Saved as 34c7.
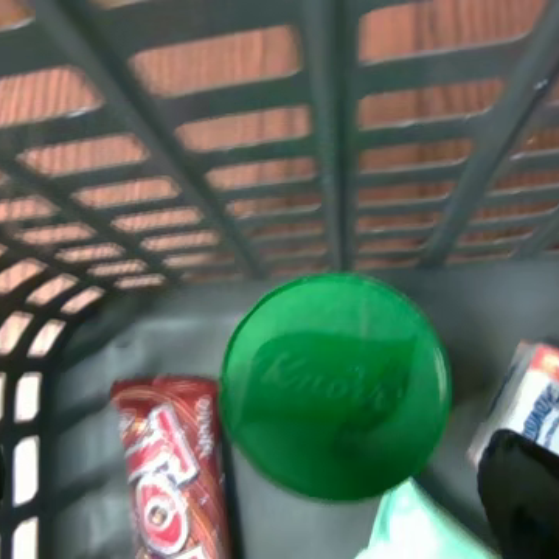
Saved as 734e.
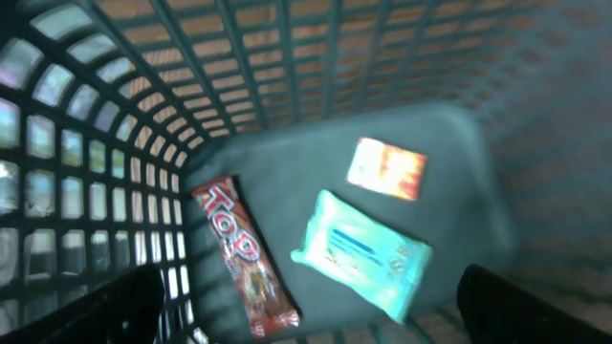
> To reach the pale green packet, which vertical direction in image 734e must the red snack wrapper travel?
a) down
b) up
b
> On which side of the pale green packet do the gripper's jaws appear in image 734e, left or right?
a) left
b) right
a
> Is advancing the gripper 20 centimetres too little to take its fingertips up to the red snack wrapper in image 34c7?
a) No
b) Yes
a
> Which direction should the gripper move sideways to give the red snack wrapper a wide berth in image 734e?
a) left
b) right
b
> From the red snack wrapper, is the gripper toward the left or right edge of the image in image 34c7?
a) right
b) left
a
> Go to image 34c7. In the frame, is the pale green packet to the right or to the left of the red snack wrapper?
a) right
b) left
a
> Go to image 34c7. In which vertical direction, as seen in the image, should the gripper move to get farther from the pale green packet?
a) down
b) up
b
